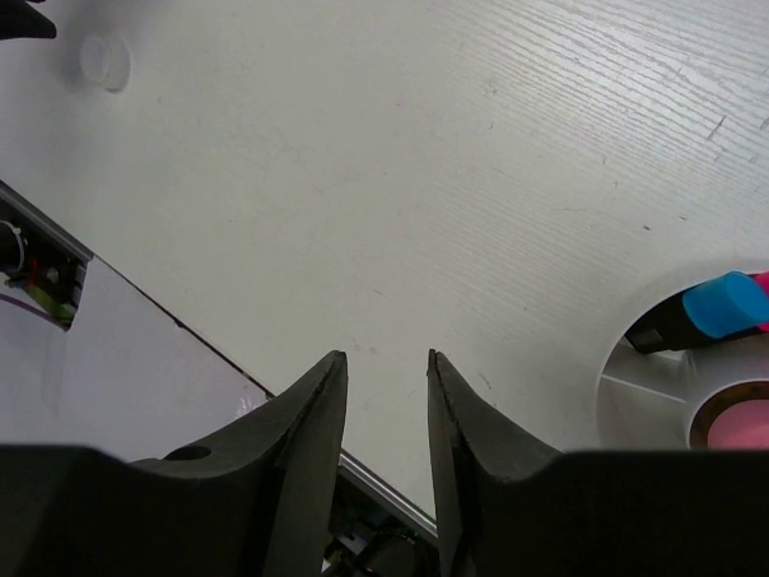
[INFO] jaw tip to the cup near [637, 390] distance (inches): 6.8
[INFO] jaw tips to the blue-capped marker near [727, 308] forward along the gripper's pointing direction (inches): 2.2
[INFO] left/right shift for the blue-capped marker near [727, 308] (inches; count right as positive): 5.8
